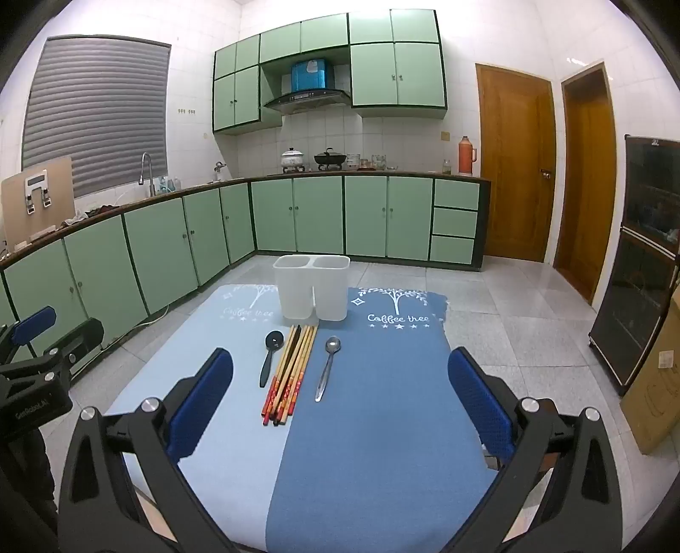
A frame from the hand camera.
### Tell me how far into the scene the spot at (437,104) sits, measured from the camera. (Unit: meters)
1.634 m

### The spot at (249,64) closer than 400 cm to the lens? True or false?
true

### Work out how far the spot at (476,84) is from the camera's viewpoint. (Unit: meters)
1.743 m

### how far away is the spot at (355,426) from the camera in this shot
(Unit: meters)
0.309 m

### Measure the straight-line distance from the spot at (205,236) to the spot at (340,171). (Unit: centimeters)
119.9 cm

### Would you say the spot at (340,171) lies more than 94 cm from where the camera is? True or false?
true

